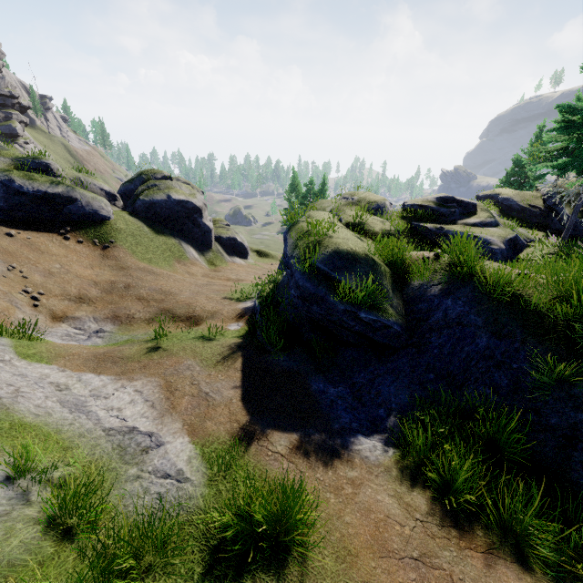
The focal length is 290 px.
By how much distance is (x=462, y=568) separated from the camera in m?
3.69

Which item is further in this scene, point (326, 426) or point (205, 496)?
point (326, 426)

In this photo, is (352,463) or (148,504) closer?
(148,504)

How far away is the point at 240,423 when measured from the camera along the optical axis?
5.71 metres

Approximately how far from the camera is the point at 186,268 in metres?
19.1

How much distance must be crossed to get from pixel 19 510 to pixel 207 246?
21.1 metres

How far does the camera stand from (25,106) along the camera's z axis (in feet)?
176

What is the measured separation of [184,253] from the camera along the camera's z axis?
20266mm

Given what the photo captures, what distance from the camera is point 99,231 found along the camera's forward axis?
15844 mm

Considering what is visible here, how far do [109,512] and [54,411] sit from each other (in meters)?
2.84

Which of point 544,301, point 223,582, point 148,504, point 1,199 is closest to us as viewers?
point 223,582

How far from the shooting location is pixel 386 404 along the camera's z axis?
6.32 m

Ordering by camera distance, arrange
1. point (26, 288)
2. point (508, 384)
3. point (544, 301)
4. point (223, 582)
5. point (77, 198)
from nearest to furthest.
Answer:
point (223, 582), point (508, 384), point (544, 301), point (26, 288), point (77, 198)

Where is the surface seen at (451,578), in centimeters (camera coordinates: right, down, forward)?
(198, 356, 362)

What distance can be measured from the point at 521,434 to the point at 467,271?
3555 mm

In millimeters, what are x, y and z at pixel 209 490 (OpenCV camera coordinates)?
(-1270, 3067, 4492)

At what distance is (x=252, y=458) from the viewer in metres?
4.99

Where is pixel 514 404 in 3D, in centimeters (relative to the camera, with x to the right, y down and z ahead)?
(391, 199, 512)

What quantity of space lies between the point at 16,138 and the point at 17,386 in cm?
6853

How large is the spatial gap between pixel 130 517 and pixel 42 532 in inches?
38.3

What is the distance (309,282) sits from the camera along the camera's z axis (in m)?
7.11

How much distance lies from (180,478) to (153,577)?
1258 mm

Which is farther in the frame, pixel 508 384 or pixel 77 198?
pixel 77 198
